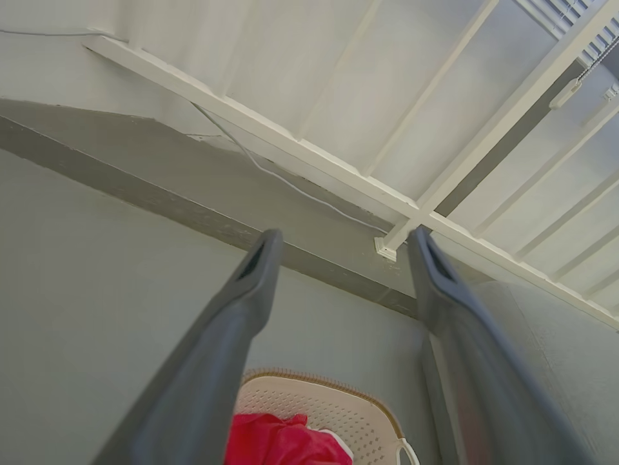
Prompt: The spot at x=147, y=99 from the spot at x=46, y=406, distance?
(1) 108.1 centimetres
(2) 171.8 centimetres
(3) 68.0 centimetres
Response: (3)

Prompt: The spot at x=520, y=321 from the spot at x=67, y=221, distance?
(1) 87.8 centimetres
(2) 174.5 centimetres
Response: (1)

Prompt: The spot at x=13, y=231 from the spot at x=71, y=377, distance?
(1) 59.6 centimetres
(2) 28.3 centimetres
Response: (2)

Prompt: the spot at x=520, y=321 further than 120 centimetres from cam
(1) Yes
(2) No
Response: (2)

